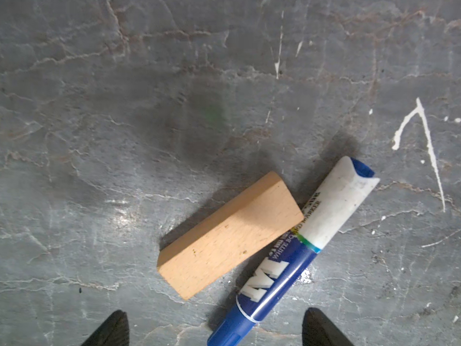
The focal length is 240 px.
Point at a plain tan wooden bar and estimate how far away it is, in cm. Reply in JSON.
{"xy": [231, 236], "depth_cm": 12.3}
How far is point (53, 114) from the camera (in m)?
0.110
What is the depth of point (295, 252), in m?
0.128
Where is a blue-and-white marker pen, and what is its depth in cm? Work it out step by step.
Position in the image: (291, 255)
Opposite edges: (273, 248), (303, 271)
Size in pixels = √((303 − 273)² + (271 − 248)²) = 38 px
Physical size ≈ 1.9 cm
Depth = focal length × physical size ÷ size in pixels = 240 × 1.9 ÷ 38 = 12.0 cm
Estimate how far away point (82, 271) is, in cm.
13.6
